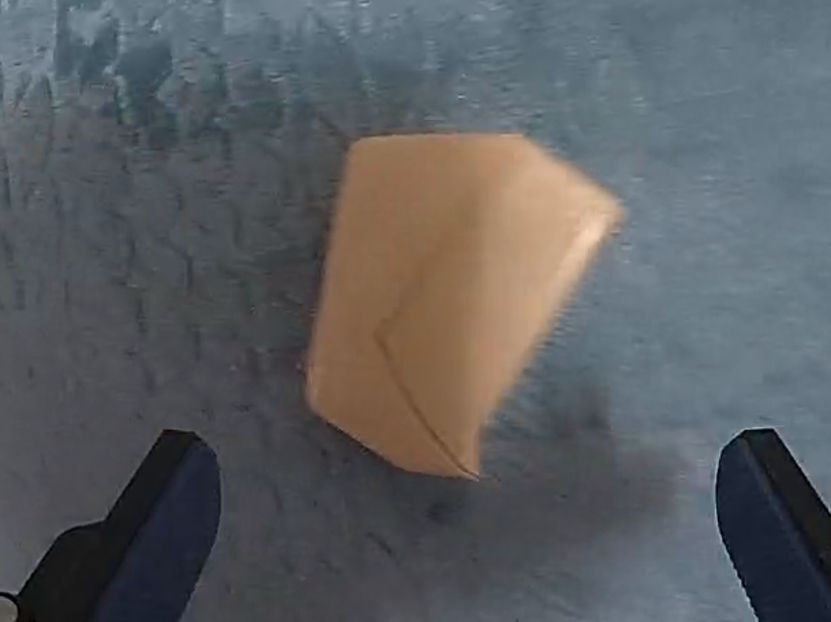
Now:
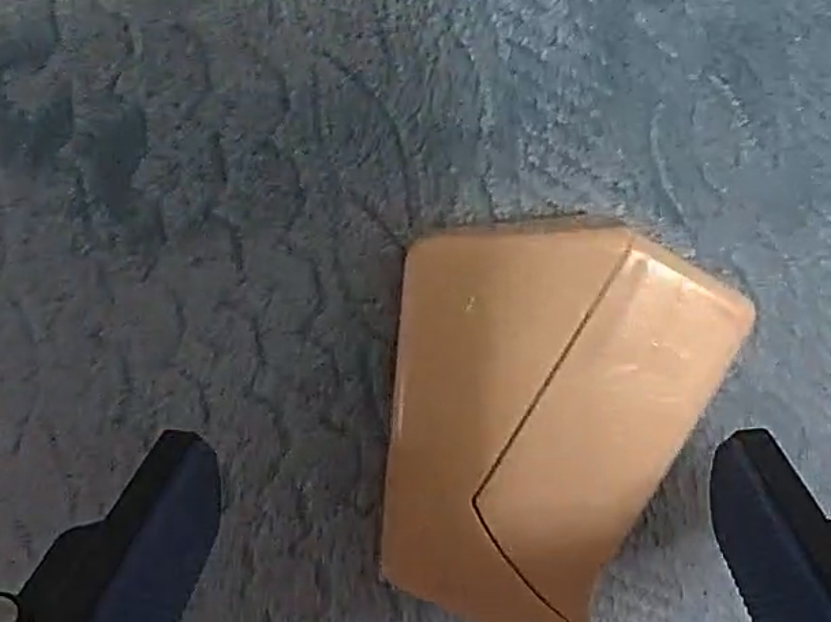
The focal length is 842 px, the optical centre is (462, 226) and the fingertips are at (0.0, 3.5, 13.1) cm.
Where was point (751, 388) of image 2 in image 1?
[639, 305]
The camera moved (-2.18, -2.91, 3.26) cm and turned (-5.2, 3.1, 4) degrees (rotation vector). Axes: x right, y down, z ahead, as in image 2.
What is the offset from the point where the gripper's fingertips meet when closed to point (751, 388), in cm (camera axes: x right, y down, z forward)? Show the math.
Same point in image 1: (639, 305)
Lens distortion: significant, but it mostly cancels in the depth
With the camera's turn undone = (639, 305) rotated by (5.2, -3.1, -4) degrees = (594, 217)
Disparity in y = 217 - 388 = -171 px
Pixels from centre = 217 - 226 = -9 px
Depth = (focal length * move down - pixels from centre * move ahead) / disparity = (842 * (-2.91) - (-9) * 3.26) / (-171) = (-2450.22 - (-29.34)) / (-171) = -2420.88 / (-171) = 14.2 cm
Right of the camera ≈ 5.2 cm
Down from the camera ≈ 2.9 cm
From the fingertips = (right, down, depth) - fingertips = (5.2, 2.9, 14.2) - (0.0, 3.5, 13.1) = (5.2, -0.6, 1.1) cm
Between the fingers? no
